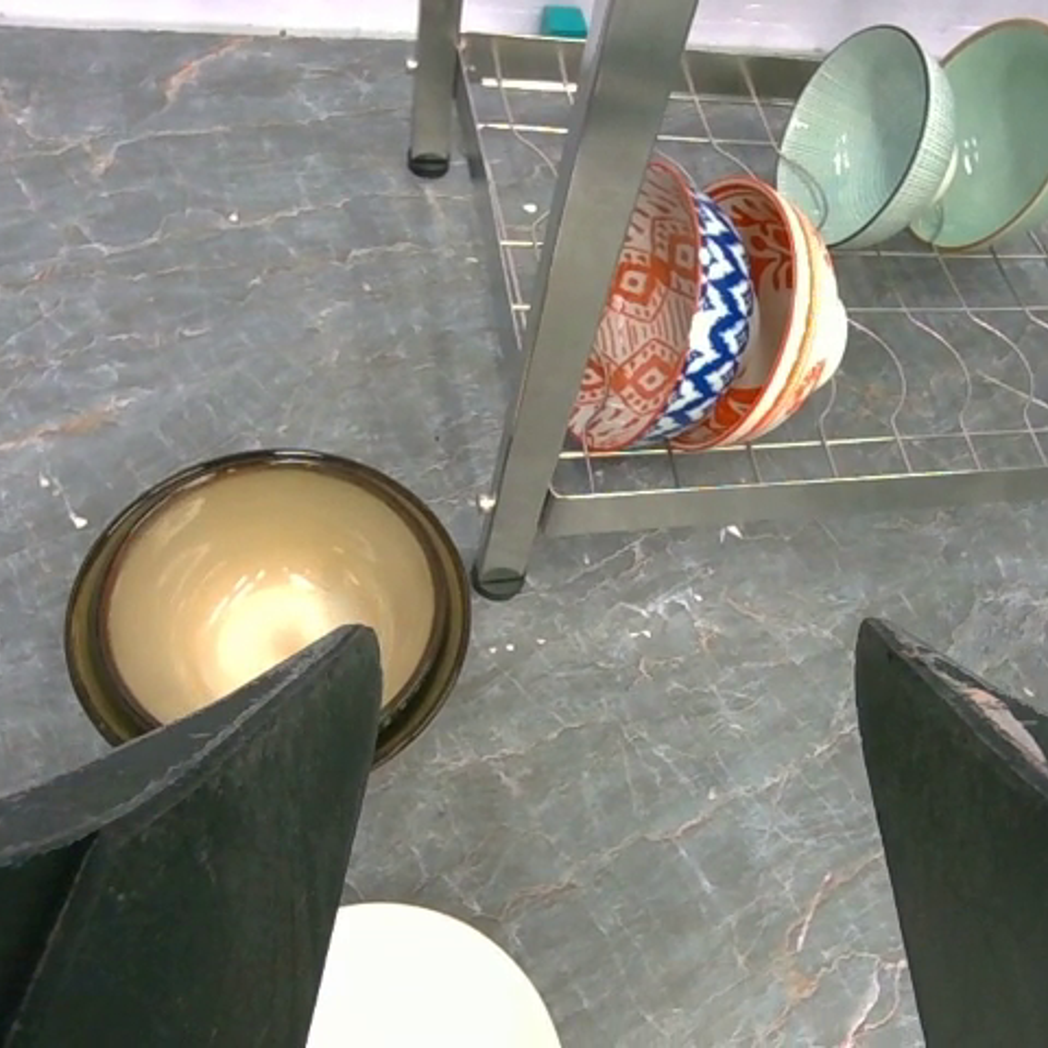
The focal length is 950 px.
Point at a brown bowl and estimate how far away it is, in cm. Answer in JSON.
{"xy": [280, 544], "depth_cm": 34.7}
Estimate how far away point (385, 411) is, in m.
0.446
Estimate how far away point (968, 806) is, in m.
0.099
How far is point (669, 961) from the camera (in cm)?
35.2
